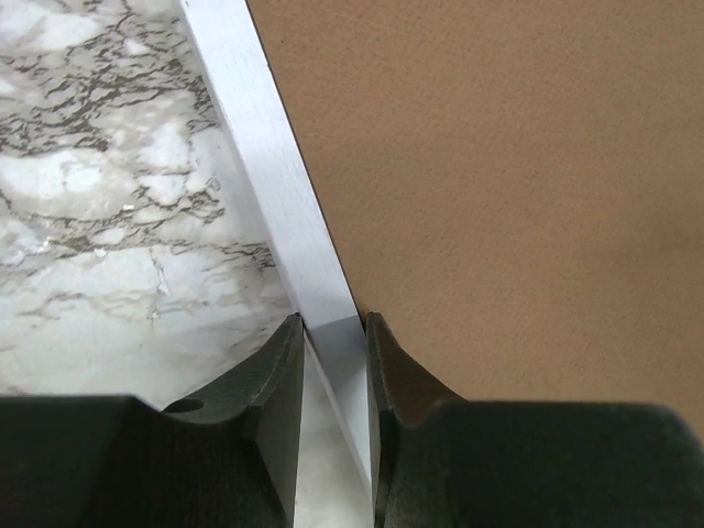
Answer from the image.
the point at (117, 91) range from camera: 13.9 centimetres.
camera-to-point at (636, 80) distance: 17.5 centimetres.
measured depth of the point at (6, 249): 13.6 centimetres.
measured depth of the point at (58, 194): 13.8 centimetres.
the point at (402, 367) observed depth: 9.6 centimetres.
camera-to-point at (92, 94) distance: 13.7 centimetres.
